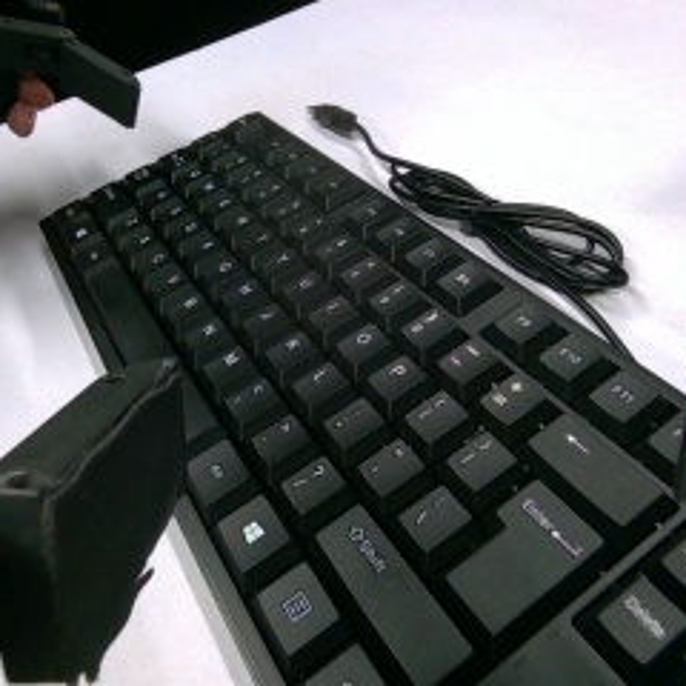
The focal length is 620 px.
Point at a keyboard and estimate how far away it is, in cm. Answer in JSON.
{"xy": [441, 535], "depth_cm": 14.9}
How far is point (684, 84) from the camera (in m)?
0.316
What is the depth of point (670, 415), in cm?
16.1
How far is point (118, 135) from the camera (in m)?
0.395
